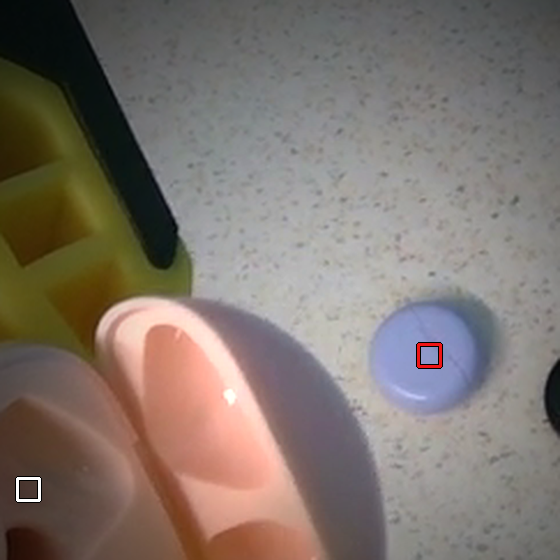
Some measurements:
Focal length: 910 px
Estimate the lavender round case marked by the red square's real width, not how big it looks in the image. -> The true width of the lavender round case marked by the red square is 4.6 centimetres.
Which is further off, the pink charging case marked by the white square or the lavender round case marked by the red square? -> Of the two, the pink charging case marked by the white square and the lavender round case marked by the red square, the farther is the lavender round case.
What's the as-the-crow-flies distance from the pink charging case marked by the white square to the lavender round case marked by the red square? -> The real-world distance between the pink charging case marked by the white square and the lavender round case marked by the red square is approximately 30.4 centimetres.
